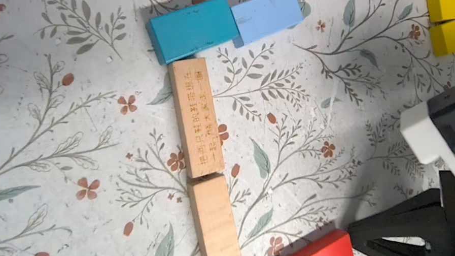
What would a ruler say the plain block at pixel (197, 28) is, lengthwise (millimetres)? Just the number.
60
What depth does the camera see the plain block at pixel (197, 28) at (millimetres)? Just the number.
235
